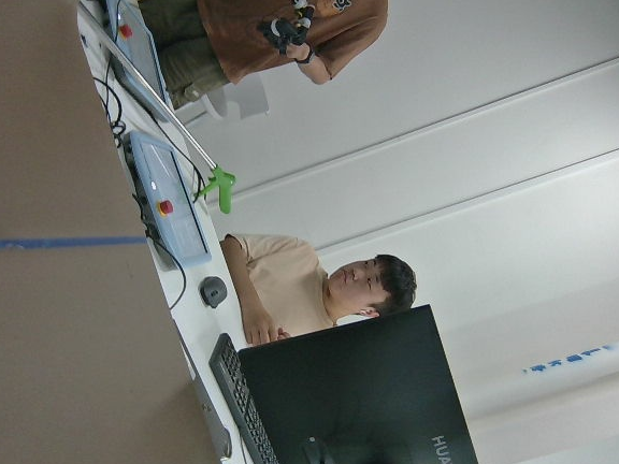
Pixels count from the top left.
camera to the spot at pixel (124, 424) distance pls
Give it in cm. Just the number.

50.4

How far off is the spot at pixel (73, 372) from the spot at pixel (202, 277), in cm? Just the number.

71.9

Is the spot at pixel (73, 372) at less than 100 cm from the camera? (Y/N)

Y

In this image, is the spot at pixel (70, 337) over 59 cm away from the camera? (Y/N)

N

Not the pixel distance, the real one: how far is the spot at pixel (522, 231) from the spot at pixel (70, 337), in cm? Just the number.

241.7

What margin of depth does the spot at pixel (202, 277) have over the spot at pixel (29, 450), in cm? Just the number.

79.8

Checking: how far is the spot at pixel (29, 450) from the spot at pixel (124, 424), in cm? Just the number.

13.4

